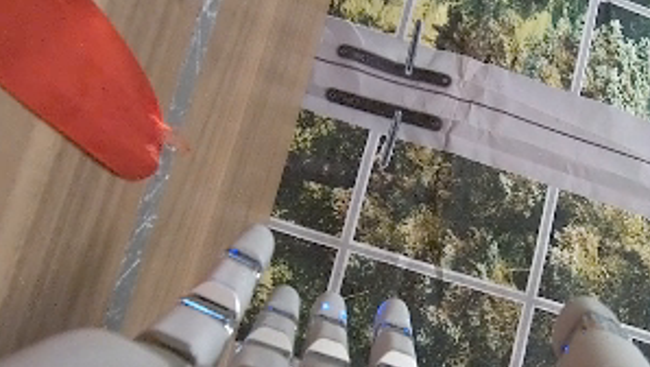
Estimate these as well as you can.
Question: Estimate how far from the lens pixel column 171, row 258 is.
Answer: approximately 287 millimetres

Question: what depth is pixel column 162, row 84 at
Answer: approximately 240 millimetres

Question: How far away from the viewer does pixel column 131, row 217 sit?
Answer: approximately 235 millimetres

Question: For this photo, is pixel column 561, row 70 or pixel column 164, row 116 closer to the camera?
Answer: pixel column 164, row 116

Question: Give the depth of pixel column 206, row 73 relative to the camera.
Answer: approximately 284 millimetres

